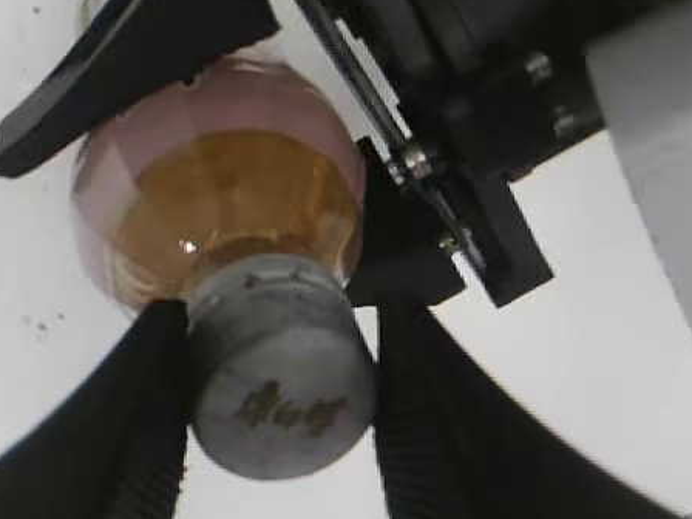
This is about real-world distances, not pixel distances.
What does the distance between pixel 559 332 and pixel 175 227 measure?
1.157 feet

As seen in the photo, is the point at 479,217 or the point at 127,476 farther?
the point at 479,217

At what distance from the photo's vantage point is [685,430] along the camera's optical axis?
53.1cm

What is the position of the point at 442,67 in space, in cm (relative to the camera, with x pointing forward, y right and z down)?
(13.5, 1.7, -3.4)

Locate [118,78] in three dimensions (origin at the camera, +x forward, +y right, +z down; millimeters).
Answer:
(140, -43, -35)

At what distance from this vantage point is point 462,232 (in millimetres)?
185

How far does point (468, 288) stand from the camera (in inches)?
16.11

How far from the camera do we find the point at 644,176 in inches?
3.59

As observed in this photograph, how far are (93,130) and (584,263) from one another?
331mm

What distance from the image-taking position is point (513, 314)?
0.428 m

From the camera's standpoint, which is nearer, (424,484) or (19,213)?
(424,484)

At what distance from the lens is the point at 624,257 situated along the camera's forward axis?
17.13 inches

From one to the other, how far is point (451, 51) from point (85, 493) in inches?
3.76

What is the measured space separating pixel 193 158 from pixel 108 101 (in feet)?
0.079

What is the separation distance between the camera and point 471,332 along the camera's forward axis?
1.394 feet

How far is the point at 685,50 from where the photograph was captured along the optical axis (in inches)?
3.48

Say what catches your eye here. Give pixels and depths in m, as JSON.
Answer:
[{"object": "cap", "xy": [281, 386], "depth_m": 0.109}]

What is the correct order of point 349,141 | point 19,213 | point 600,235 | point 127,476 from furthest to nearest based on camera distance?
point 600,235 → point 19,213 → point 349,141 → point 127,476
